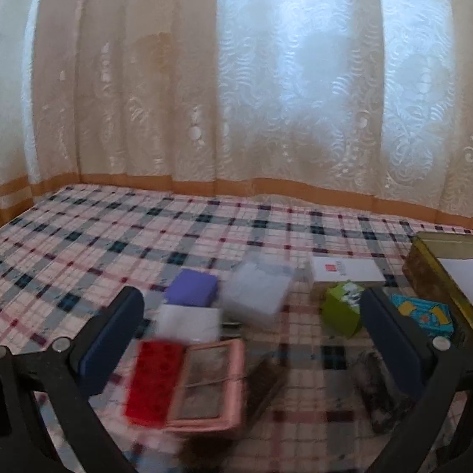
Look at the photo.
What's the distance to the pink-framed case from the camera position?
12.9 centimeters from the camera.
Depth of the green box @ (x=343, y=306) from the viewer?
That's 19.9 centimeters.
Depth of the white box @ (x=188, y=323) from the viewer?
I'd estimate 18.5 centimeters.
Depth reading at the red box @ (x=150, y=379)?
Its depth is about 13.2 centimeters.
How far does the purple box @ (x=192, y=287) lie from the point of view of this shot?
Estimated at 21.8 centimeters.
Farther one, the translucent box @ (x=258, y=292) or the plaid cloth?
The more distant is the plaid cloth.
